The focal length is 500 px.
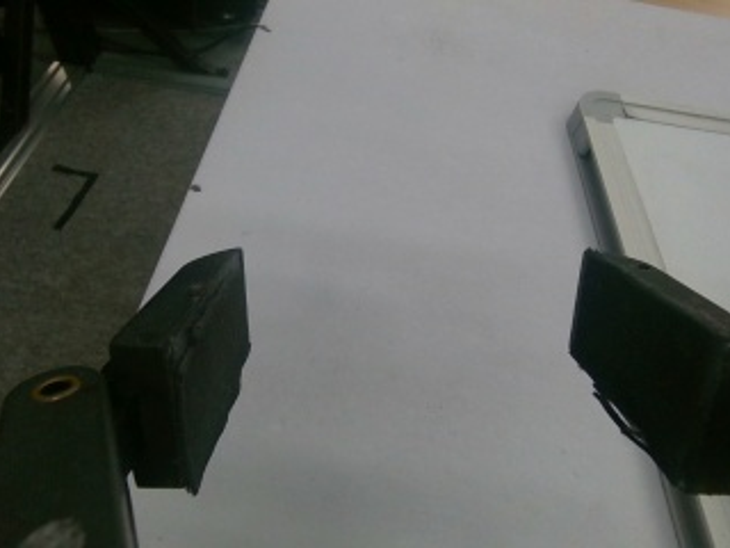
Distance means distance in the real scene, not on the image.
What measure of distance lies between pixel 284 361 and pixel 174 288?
85 millimetres

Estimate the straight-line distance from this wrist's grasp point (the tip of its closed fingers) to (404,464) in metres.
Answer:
0.07

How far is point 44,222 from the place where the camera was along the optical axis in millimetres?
933

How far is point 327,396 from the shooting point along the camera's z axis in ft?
0.52

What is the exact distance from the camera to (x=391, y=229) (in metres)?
0.20

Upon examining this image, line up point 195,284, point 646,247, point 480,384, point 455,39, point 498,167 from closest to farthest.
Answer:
point 195,284, point 480,384, point 646,247, point 498,167, point 455,39

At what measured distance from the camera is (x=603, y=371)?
0.09 m

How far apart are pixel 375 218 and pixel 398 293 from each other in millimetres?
37

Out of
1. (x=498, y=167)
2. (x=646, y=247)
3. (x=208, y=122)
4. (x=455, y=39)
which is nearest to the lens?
(x=646, y=247)

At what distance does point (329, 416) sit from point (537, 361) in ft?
0.25

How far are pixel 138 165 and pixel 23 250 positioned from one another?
11.01 inches

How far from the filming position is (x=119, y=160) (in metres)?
1.05

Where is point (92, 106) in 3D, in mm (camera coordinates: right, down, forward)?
(-631, -388, 1135)

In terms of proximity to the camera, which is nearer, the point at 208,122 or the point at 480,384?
the point at 480,384

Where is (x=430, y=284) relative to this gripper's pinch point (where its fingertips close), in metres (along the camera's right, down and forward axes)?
(0.016, 0.002, 0.077)

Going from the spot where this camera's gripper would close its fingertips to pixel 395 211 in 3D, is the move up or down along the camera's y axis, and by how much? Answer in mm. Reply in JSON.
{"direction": "up", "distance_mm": 28}

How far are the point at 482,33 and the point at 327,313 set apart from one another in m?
0.22

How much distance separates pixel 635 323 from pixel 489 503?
0.09m

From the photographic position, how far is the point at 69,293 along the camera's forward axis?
0.86 meters

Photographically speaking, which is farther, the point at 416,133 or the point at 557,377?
the point at 416,133

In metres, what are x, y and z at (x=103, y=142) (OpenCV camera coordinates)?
(-0.572, -0.287, 1.075)

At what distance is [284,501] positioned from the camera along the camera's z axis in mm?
138

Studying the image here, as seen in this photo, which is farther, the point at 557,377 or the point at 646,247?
the point at 646,247

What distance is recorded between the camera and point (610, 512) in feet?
0.49

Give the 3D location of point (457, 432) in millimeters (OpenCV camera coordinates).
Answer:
(29, 50, 157)

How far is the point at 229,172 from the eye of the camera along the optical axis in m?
0.21

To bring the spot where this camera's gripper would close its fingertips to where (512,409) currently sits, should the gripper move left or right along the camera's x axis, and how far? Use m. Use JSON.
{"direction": "right", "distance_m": 0.040}
